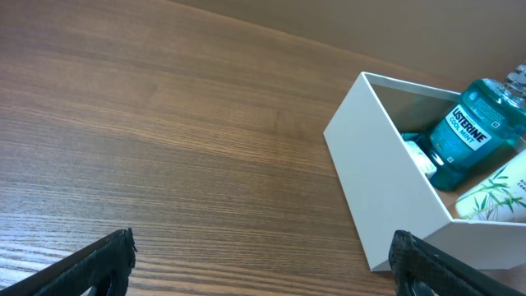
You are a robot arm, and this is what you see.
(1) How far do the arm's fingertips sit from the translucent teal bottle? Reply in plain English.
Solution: The translucent teal bottle is 0.326m away.
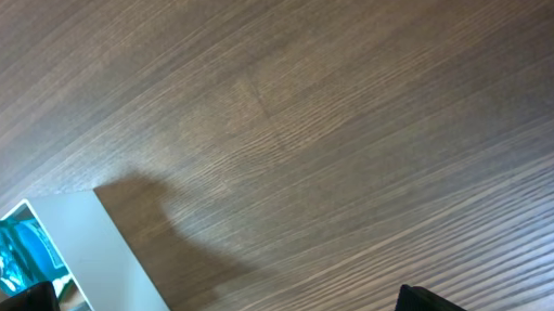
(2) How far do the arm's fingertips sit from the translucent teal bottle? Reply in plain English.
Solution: The translucent teal bottle is 0.287m away.
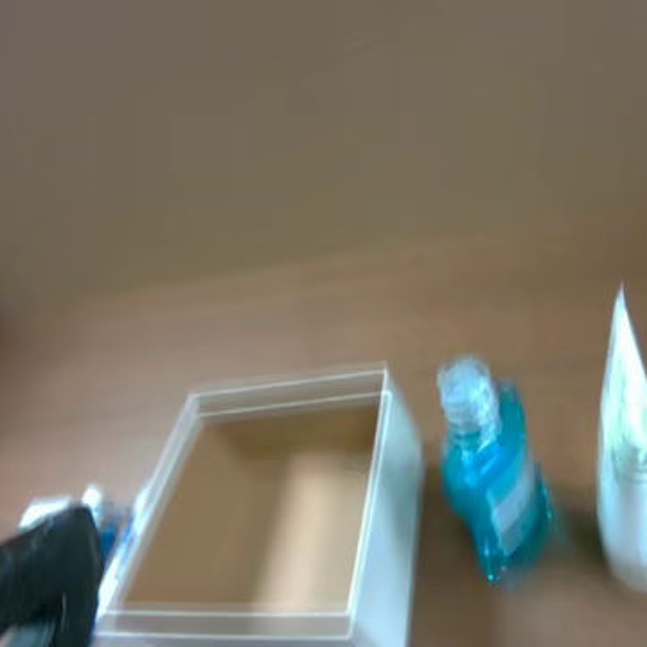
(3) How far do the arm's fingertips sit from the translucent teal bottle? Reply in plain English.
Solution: The translucent teal bottle is 0.269m away.
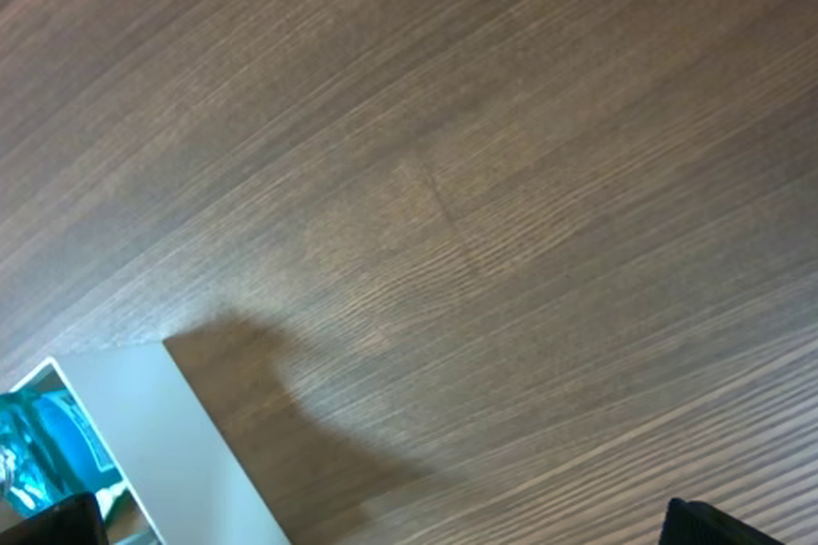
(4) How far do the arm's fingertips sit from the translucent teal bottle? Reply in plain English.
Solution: The translucent teal bottle is 0.287m away.
